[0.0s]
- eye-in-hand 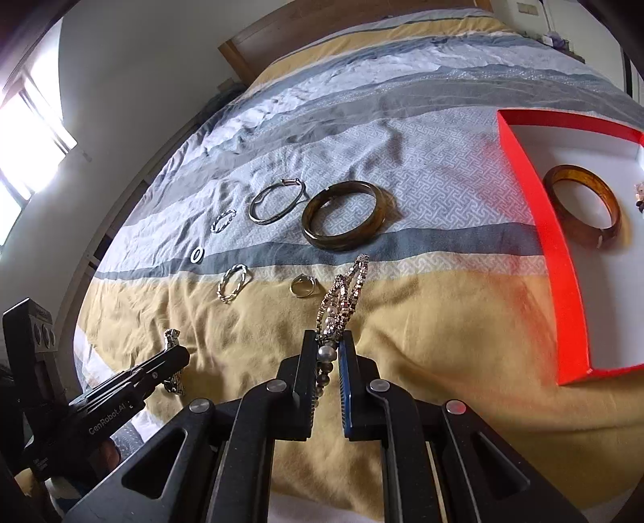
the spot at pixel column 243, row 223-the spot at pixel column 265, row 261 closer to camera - the spot at pixel column 265, row 261
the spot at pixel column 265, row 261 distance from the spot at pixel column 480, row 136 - 9.3 in
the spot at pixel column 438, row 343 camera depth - 4.8 in
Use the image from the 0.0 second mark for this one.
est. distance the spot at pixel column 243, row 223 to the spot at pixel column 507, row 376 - 10.9 in
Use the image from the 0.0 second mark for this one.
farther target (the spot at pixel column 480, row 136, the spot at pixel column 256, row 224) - the spot at pixel column 256, row 224
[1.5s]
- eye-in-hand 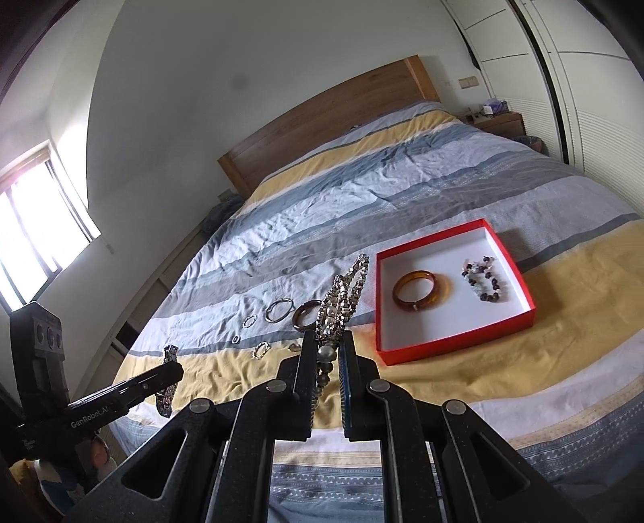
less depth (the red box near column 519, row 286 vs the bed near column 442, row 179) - the red box
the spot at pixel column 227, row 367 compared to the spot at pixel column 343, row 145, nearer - the spot at pixel column 227, row 367
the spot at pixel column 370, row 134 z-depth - 53.7 in
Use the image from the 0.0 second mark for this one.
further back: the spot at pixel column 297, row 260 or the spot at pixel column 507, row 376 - the spot at pixel column 297, row 260
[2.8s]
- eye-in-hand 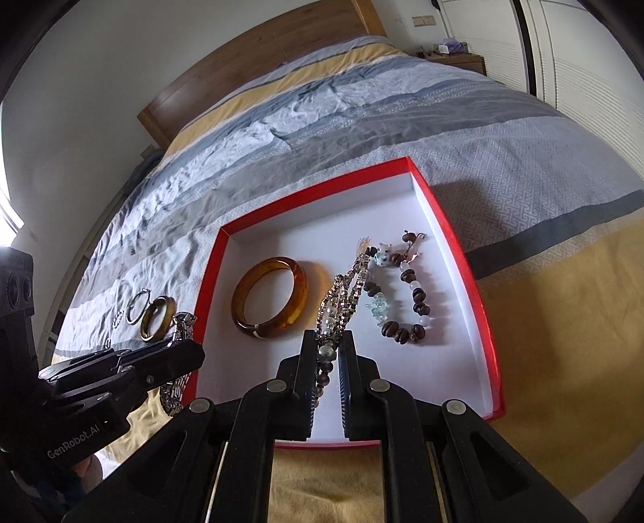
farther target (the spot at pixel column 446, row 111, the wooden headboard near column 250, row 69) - the wooden headboard near column 250, row 69
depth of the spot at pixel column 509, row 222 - 6.1 in
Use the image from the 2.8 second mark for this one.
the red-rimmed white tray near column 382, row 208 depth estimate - 8.6 in
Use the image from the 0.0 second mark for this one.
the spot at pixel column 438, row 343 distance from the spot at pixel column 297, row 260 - 4.9 in
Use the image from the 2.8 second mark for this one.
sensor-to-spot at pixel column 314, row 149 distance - 13.8 in
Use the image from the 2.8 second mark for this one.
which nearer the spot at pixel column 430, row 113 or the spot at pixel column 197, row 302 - the spot at pixel column 197, row 302
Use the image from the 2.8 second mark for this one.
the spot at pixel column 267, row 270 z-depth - 9.1 in
